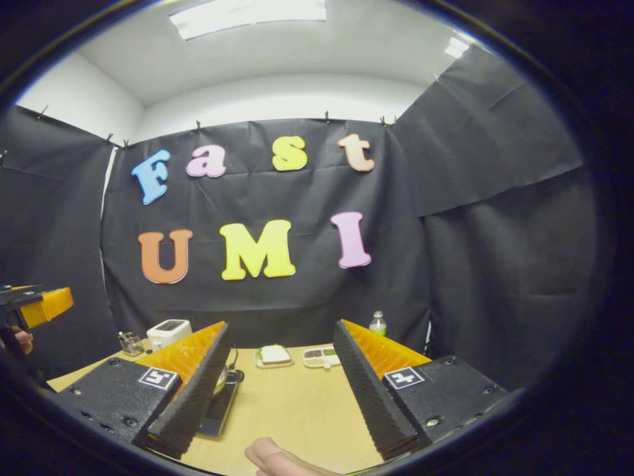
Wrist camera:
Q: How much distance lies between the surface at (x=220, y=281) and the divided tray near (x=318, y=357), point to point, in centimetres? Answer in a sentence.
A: The vector from the surface at (x=220, y=281) to the divided tray near (x=318, y=357) has a length of 60.7 centimetres.
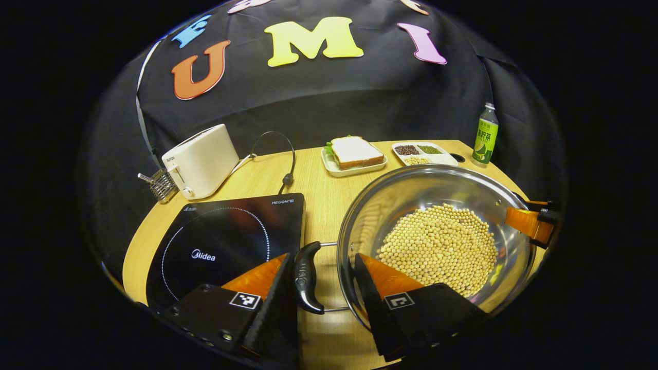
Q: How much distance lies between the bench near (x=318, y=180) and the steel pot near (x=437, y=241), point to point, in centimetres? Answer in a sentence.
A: The vector from the bench near (x=318, y=180) to the steel pot near (x=437, y=241) has a length of 24.8 centimetres.
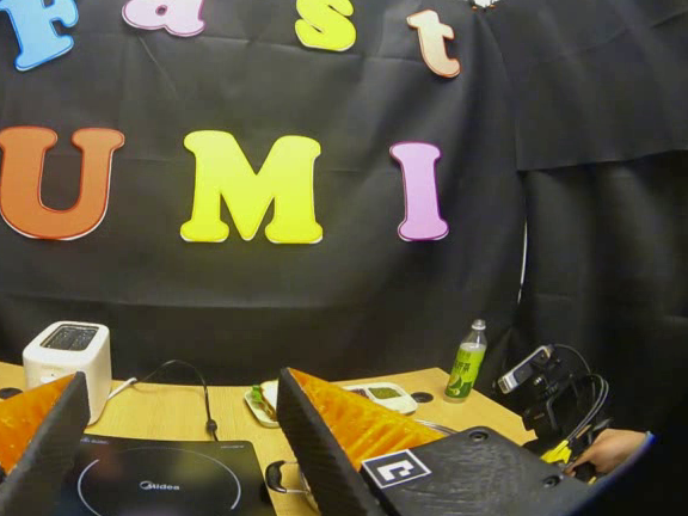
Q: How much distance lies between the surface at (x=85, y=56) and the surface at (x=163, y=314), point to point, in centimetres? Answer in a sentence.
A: The vector from the surface at (x=85, y=56) to the surface at (x=163, y=314) has a length of 74.1 centimetres.
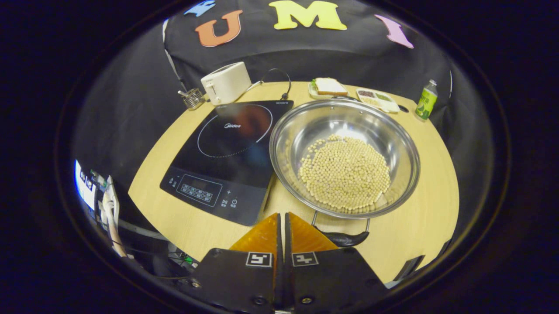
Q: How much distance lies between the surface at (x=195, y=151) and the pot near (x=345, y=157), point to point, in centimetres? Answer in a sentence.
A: The vector from the surface at (x=195, y=151) to the pot near (x=345, y=157) has a length of 33.5 centimetres.
